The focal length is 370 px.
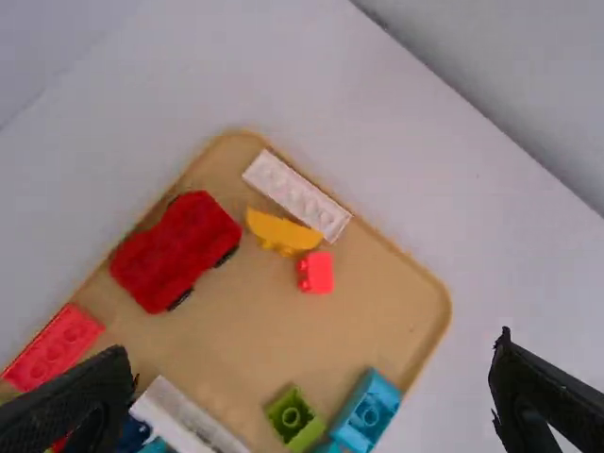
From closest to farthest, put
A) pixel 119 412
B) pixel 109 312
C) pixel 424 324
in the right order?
1. pixel 119 412
2. pixel 109 312
3. pixel 424 324

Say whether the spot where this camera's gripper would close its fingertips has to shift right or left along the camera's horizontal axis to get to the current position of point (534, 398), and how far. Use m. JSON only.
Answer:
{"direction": "right", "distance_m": 0.046}

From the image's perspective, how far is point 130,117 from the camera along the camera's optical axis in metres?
0.320

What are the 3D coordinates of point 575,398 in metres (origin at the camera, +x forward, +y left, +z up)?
(0.065, -0.048, -0.030)

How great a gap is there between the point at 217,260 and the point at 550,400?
0.253m

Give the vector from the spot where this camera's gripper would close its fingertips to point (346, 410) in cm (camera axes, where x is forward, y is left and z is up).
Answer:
(21.1, -3.0, -11.6)

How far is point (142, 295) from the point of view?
0.899 ft

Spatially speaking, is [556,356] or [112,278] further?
[556,356]

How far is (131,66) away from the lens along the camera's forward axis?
32.6 centimetres

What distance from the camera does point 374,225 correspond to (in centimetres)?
34.6

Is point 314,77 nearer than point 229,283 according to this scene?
No

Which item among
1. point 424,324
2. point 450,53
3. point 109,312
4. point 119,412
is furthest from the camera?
point 450,53

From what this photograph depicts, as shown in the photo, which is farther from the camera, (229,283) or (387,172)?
(387,172)

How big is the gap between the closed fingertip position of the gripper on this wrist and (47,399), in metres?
0.056

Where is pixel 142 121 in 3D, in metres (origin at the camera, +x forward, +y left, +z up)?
(0.321, 0.147, 0.095)

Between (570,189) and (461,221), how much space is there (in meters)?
0.160

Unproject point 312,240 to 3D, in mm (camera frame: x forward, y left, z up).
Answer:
(299, -2, -8)

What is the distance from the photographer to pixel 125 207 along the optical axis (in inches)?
12.15

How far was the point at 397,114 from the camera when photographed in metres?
0.368

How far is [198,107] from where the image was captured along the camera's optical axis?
1.088 ft

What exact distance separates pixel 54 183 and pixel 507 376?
34.4 centimetres

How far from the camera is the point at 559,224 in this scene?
38.5 centimetres

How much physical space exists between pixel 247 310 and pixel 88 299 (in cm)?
12.6

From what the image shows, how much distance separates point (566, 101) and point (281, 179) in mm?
279

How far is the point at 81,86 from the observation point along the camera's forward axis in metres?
0.316

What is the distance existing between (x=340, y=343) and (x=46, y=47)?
1.096ft

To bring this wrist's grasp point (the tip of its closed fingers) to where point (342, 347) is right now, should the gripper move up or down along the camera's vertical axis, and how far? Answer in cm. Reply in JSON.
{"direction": "down", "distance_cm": 6.9}
